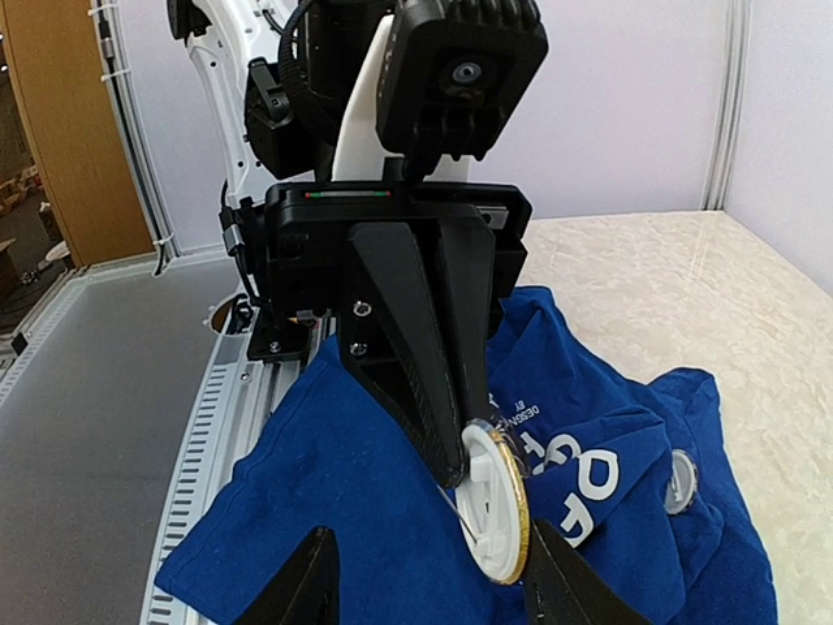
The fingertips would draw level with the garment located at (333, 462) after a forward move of 195 millimetres.
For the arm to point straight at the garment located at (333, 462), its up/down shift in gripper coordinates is 163 millimetres down.
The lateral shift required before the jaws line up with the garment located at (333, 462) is 69 millimetres left.
